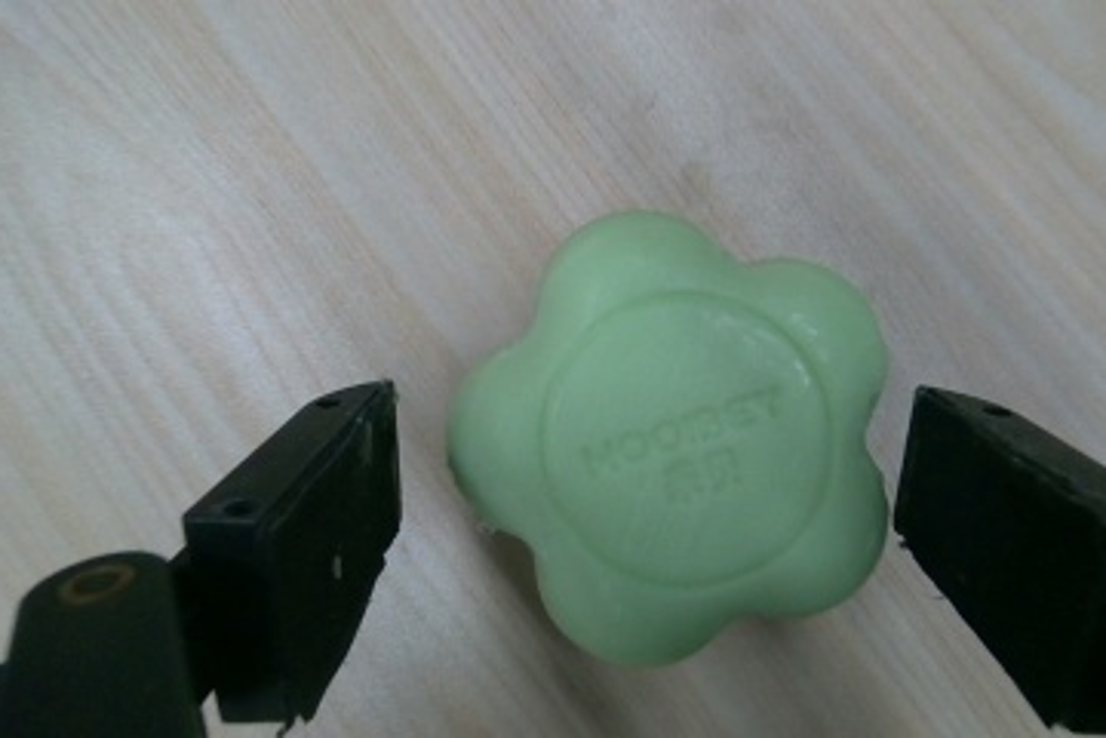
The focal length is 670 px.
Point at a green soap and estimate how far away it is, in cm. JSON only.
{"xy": [658, 453], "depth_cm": 8.8}
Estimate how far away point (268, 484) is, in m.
0.067
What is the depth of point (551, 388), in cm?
8.9
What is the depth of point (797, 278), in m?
0.094
